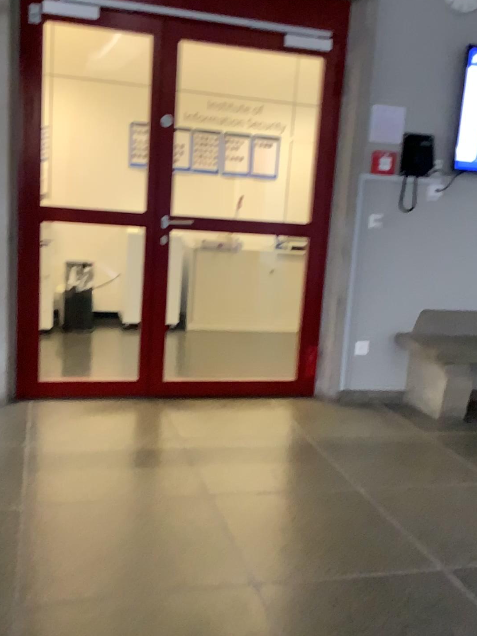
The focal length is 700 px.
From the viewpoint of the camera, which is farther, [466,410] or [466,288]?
[466,288]

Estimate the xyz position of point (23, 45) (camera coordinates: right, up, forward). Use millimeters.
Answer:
(-1108, 1408, 3672)

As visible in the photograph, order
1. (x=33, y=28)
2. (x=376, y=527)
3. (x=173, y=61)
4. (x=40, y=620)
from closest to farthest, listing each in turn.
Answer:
(x=40, y=620)
(x=376, y=527)
(x=33, y=28)
(x=173, y=61)

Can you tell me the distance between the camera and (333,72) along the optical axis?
4134mm

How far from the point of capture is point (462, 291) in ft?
15.0

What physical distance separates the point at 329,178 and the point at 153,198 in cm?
106

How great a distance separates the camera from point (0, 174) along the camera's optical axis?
370 cm

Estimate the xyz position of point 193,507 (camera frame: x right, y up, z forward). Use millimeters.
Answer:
(-177, -746, 2766)

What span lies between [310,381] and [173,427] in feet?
3.64

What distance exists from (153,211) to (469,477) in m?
2.21

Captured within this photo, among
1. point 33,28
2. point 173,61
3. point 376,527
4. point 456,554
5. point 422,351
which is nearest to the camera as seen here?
point 456,554

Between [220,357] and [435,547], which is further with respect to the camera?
[220,357]

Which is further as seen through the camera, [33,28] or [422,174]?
[422,174]

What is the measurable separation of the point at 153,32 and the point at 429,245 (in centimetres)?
208

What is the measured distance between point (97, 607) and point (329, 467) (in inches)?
58.3

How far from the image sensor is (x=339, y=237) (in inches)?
168

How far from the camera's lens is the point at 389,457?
3.46 meters

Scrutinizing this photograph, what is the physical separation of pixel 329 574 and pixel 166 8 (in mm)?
3030

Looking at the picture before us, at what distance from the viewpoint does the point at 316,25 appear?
4065mm

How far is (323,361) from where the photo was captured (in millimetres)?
4414

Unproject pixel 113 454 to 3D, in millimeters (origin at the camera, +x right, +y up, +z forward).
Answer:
(-577, -631, 3263)

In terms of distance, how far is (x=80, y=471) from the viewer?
3.04 m

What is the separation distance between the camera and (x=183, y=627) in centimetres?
199
